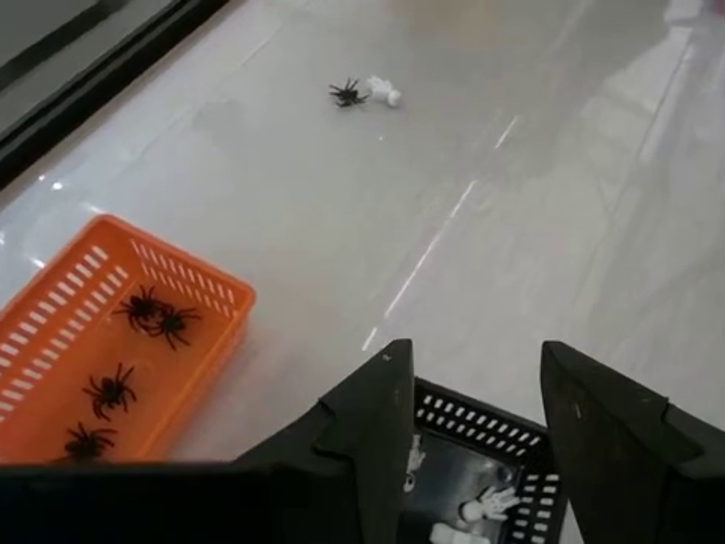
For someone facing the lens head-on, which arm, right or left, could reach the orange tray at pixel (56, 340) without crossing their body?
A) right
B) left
A)
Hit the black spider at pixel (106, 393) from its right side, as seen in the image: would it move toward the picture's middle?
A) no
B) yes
A)
